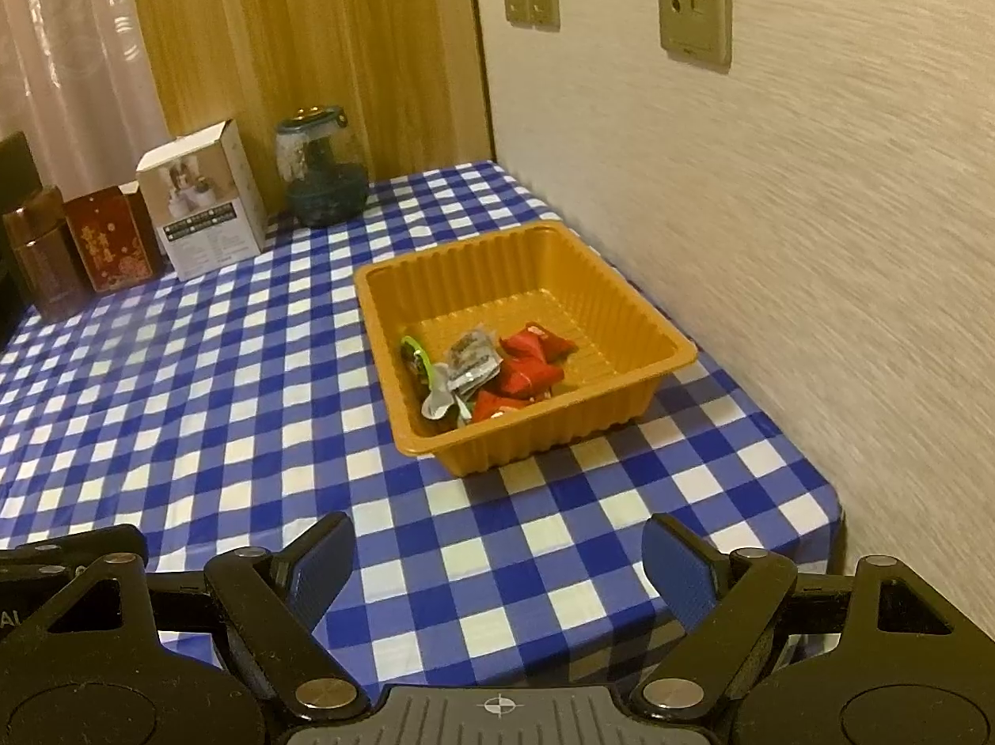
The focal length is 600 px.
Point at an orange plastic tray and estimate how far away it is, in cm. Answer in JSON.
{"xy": [651, 329], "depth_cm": 43.4}
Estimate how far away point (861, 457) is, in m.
0.331
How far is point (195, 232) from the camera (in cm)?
72.9
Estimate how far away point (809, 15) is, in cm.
25.8
